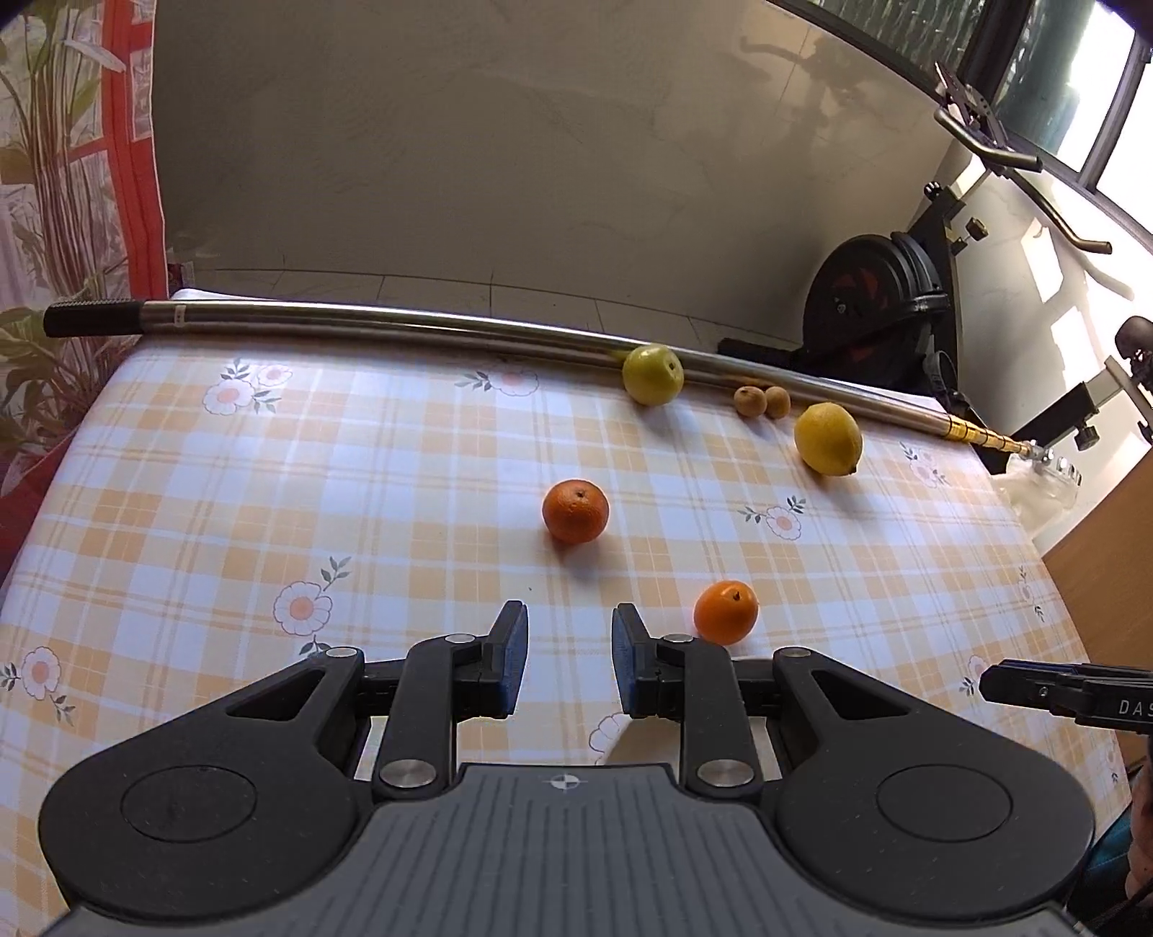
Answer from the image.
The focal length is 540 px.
Seen from the camera, the small brown round fruit at [750, 398] lies at a depth of 43 cm.
Edge to edge, the green apple spans 5 cm.
Checking the lemon at [826, 434] against the small orange mandarin at [726, 606], the one with less depth is the small orange mandarin.
